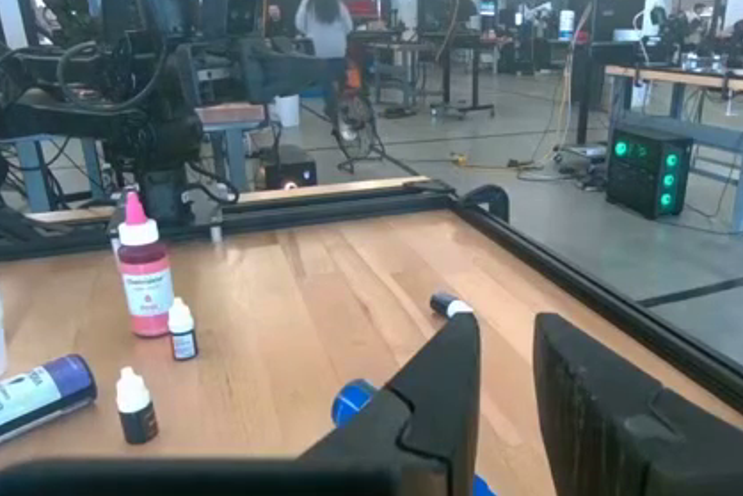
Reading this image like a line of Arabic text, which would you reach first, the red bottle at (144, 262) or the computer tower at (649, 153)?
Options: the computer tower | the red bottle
the computer tower
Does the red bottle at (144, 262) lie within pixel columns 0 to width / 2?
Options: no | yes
yes
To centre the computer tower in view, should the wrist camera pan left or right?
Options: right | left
right
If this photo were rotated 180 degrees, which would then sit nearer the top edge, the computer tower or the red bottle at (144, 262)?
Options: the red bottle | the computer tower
the red bottle
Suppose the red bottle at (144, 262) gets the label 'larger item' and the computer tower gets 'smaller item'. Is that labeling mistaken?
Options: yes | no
yes
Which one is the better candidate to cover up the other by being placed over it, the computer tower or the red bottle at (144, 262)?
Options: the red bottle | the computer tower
the computer tower
